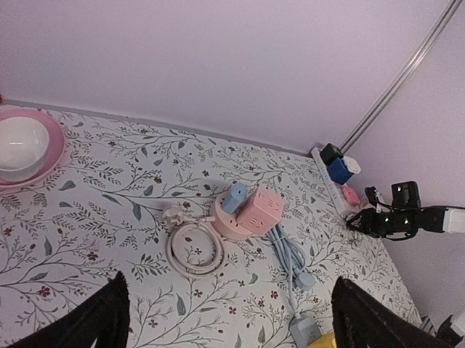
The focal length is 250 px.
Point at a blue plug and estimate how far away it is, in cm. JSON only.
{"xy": [236, 196], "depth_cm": 43.4}
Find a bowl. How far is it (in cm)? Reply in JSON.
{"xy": [25, 139], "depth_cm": 30.8}
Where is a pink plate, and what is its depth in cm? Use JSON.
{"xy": [55, 132], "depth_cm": 38.2}
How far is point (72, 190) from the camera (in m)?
0.36
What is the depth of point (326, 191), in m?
0.76
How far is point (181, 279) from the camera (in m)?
0.35
